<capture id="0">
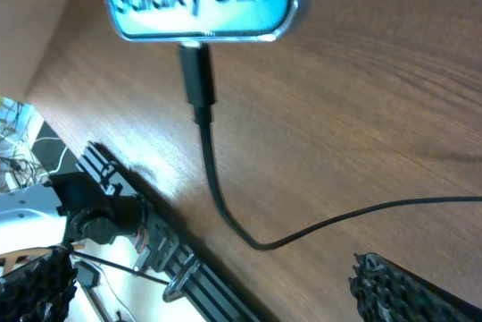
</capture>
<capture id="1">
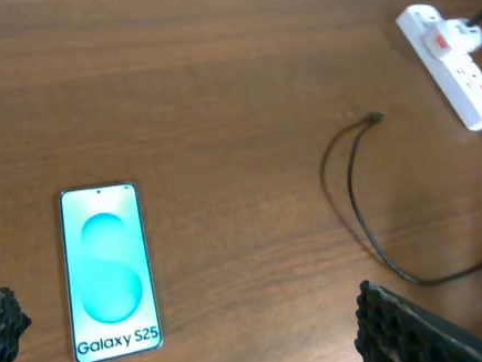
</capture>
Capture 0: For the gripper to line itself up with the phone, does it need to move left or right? left
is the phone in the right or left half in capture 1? left
